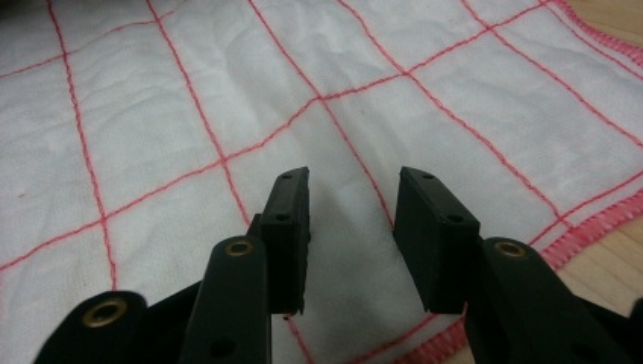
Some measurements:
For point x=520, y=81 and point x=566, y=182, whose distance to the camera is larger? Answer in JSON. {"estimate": "point x=520, y=81"}
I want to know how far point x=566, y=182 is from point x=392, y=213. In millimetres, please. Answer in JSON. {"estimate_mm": 63}
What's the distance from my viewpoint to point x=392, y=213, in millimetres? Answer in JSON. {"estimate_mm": 122}
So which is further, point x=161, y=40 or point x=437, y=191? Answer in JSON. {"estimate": "point x=161, y=40"}
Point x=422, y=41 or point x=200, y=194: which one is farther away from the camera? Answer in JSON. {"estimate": "point x=422, y=41"}
